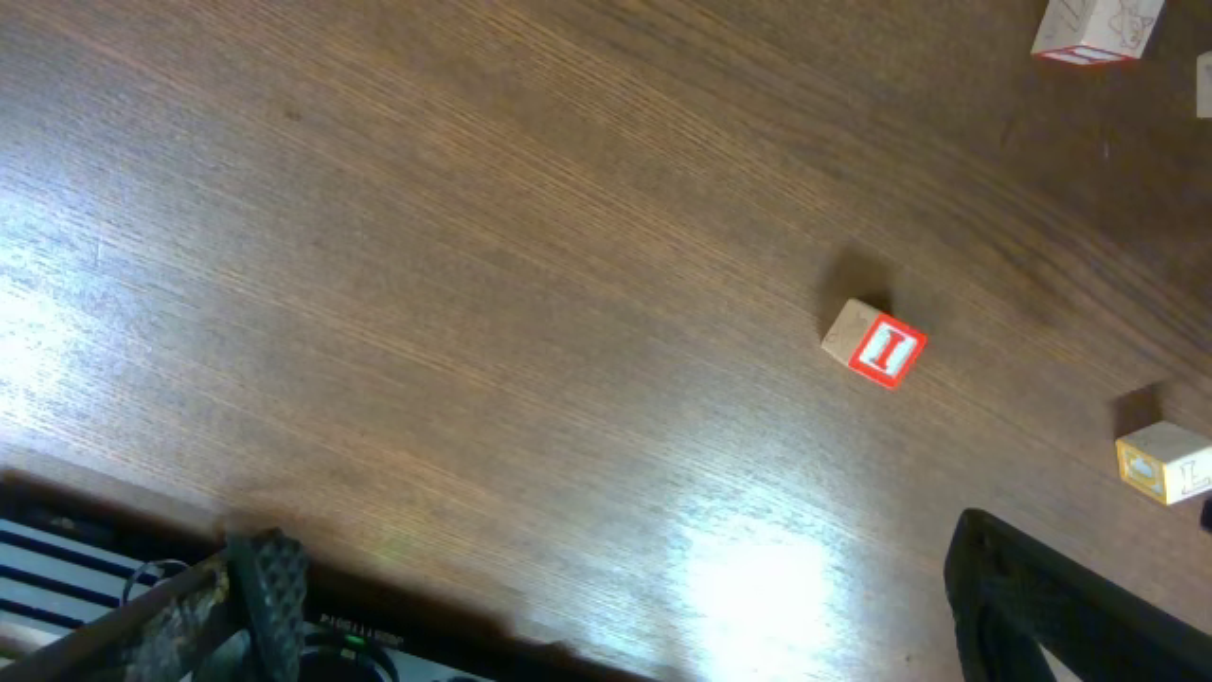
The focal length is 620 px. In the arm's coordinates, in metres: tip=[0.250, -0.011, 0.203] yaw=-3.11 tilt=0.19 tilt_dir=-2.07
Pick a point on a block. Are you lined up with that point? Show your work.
Block: at (873, 341)
Where the gripper would land: (562, 284)
Gap right in the image ≈ 0.147 m
Gap up in the image ≈ -0.024 m
Image right, in the arm's axes = (cos(yaw), sin(yaw)) = (cos(-3.11), sin(-3.11)) = (-1.000, -0.032)
Image up, in the arm's axes = (-sin(yaw), cos(yaw)) = (0.032, -1.000)
Move = gap right × image right + gap up × image up = 0.147 × (-1.000, -0.032) + (-0.024) × (0.032, -1.000) = (-0.148, 0.019) m
New position = tip + move = (0.250, -0.011) + (-0.148, 0.019) = (0.102, 0.008) m
Length of the move = √((-0.148)² + 0.019²) = 0.149 m
Lined up (within 0.02 m)? 0.149 ≥ 0.02, so no
